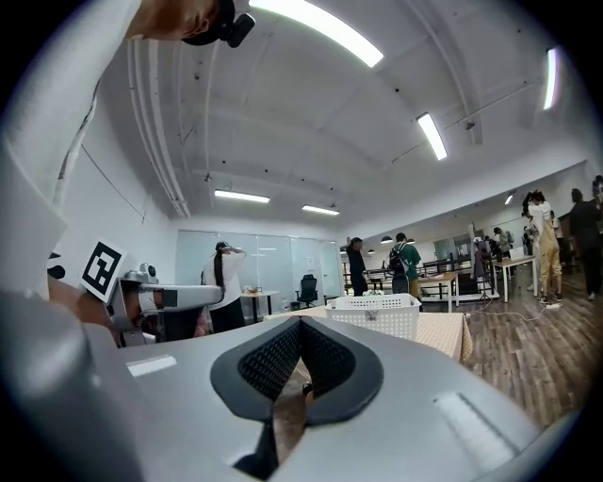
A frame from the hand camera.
Query: Please report the distance between the lens and the basket. Use centimeters.
Result: 41
